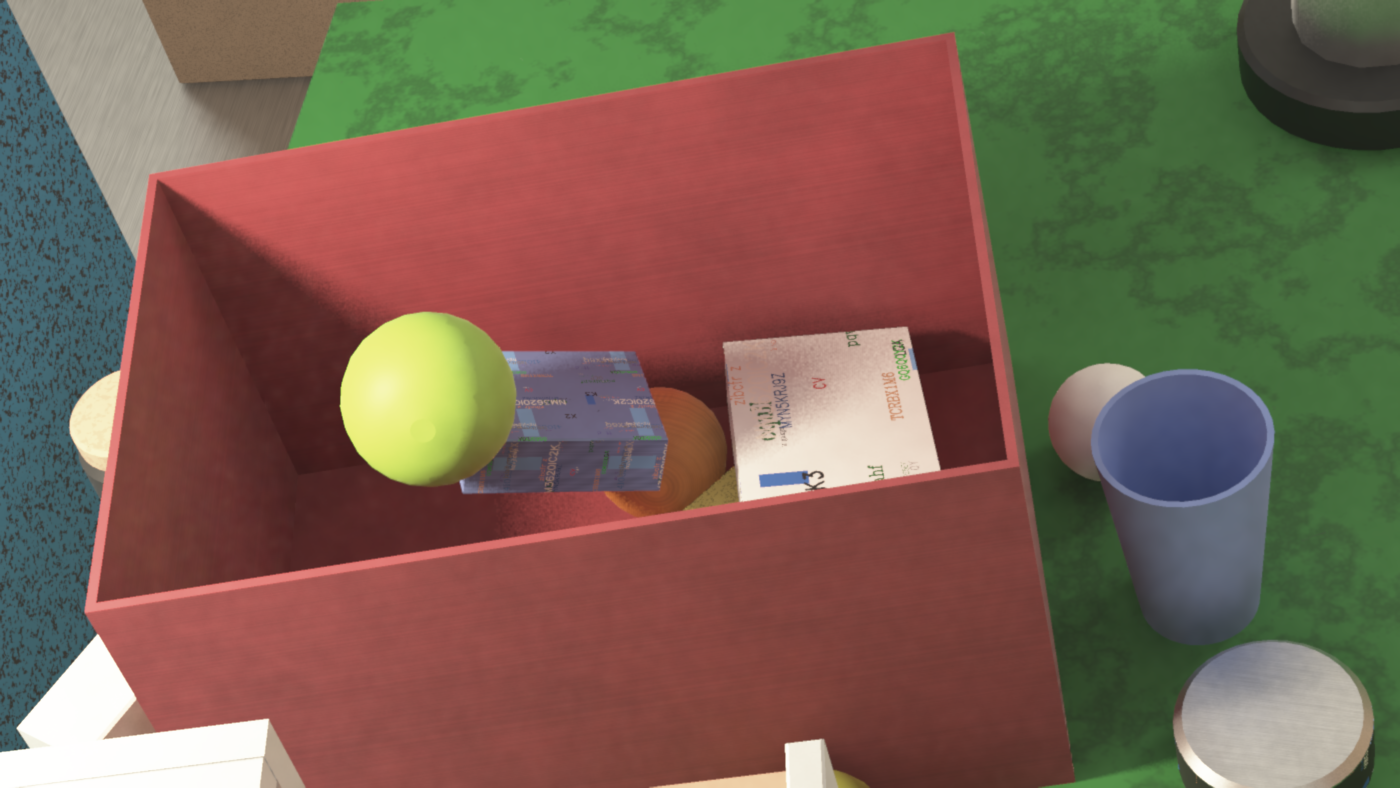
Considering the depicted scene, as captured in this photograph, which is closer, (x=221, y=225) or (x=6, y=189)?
(x=221, y=225)

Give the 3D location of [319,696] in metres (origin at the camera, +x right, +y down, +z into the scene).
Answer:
(-0.160, 0.127, 1.163)

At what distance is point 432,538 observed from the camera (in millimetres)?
1398

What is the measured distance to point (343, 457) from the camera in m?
1.44

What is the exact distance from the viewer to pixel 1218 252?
1.43 m

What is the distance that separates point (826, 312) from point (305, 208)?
0.859 feet

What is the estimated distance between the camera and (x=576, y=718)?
3.873 ft

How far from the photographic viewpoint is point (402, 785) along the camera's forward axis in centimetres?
121.3

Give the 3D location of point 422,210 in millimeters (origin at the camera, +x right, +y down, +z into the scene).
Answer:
(-132, -87, 1309)

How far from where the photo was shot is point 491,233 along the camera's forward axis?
1322 mm

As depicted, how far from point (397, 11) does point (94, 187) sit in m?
0.31

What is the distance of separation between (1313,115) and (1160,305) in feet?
0.45

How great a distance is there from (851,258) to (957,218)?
0.06 meters

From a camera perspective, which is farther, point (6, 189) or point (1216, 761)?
point (6, 189)

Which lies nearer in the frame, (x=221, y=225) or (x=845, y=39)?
(x=221, y=225)

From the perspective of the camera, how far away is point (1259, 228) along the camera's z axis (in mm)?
1430

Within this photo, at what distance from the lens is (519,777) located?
3.974 ft
